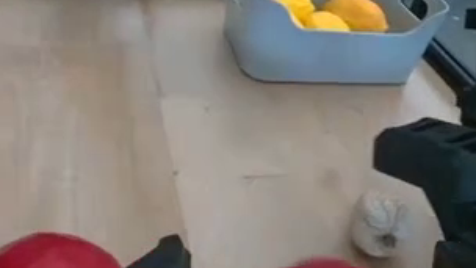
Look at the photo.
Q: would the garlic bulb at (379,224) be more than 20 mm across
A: yes
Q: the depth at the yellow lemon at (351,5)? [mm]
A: around 518 mm
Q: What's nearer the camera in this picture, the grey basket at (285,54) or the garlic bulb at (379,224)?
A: the garlic bulb
